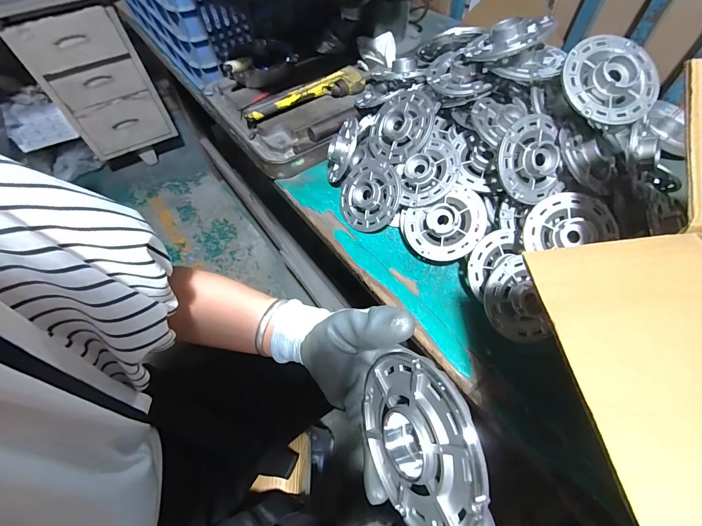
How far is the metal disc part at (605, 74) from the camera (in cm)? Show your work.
Edge pixels: (561, 80), (659, 80)
True span ≈ 11.5 cm
Span in the image = 659 − 561 = 98 px
Focal length ≈ 330 px
Distance from the camera = focal length × true span / span in the image = 330 × 11.5 / 98 = 38.7 cm
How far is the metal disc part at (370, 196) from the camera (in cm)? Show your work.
Edge pixels: (370, 159), (370, 233)
True span ≈ 11.6 cm
Span in the image = 233 − 159 = 74 px
Distance from the camera = focal length × true span / span in the image = 330 × 11.6 / 74 = 51.7 cm
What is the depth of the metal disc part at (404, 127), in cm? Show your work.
Edge pixels: (420, 90), (388, 162)
True span ≈ 12.1 cm
Span in the image = √((420 − 388)² + (162 − 90)²) = 79 px
Distance from the camera = focal length × true span / span in the image = 330 × 12.1 / 79 = 50.5 cm
